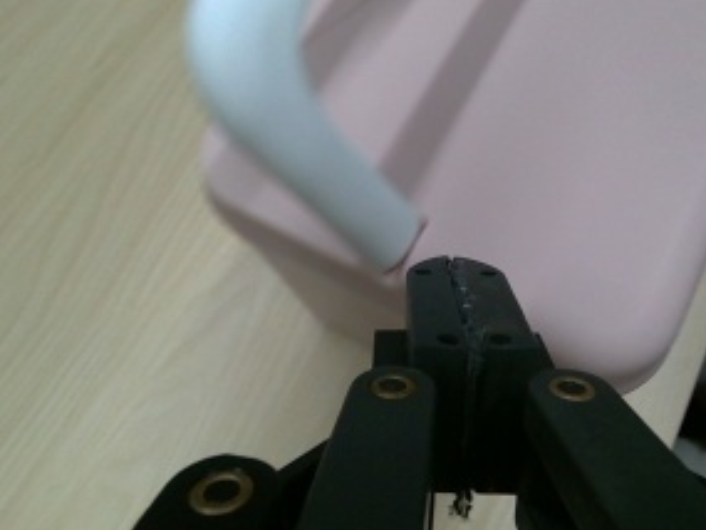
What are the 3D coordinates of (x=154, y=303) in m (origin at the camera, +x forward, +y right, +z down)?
(0.321, -0.113, 0.022)

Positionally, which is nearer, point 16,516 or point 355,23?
point 355,23

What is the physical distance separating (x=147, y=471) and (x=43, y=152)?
223 mm

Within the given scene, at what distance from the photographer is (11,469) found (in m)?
0.30

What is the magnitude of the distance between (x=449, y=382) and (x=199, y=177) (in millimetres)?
299

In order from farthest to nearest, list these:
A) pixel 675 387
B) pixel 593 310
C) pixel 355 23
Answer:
pixel 675 387
pixel 355 23
pixel 593 310

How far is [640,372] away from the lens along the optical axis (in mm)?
140

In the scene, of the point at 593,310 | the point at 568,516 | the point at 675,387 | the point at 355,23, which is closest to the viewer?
the point at 568,516

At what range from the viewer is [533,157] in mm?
159

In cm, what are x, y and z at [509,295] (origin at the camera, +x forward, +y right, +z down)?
(9.5, 2.9, 0.6)

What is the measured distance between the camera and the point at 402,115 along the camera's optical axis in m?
0.17

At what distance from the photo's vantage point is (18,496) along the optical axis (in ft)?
0.96

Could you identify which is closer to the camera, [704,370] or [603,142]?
[603,142]

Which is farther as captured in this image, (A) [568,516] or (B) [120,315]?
(B) [120,315]

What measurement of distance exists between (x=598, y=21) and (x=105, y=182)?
303 mm

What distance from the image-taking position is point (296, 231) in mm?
169

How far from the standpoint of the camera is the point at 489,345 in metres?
0.08

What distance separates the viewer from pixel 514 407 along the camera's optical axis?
7.9 centimetres

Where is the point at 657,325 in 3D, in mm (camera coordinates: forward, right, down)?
(137, 82, 16)

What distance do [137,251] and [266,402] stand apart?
0.12 m

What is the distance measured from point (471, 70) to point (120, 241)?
25.0 centimetres

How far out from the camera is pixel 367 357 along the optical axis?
28.9 centimetres

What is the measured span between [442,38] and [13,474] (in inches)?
11.95
